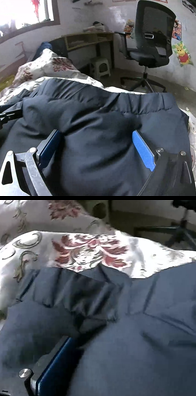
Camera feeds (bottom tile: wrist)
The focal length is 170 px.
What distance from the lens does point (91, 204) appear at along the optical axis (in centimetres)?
113.8

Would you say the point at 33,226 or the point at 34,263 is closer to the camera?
the point at 34,263

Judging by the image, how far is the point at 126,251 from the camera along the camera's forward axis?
324 millimetres

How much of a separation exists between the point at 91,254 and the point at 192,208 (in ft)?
2.461

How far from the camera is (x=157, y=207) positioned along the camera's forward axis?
1.435 m

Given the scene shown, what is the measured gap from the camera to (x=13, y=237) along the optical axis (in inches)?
14.33

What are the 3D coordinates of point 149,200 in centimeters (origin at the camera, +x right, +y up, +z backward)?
(45.9, 97.5, -141.3)

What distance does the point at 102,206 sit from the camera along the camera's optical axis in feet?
4.001

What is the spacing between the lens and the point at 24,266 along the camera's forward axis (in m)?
0.255

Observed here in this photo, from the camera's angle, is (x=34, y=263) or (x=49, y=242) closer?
(x=34, y=263)

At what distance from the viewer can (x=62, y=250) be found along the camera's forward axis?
32.8cm

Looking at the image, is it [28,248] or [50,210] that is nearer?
[28,248]

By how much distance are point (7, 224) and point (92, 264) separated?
0.240 m

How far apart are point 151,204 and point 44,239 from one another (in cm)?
151.7

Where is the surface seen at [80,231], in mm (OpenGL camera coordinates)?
(-52, 174, -420)

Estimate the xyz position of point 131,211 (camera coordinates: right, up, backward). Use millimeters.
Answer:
(310, 901, -1566)

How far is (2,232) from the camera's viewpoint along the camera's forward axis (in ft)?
1.130

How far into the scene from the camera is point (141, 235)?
3.972 feet

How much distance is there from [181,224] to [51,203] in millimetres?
897

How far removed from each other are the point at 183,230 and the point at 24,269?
40.19 inches

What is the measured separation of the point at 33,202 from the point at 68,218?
10.4 cm
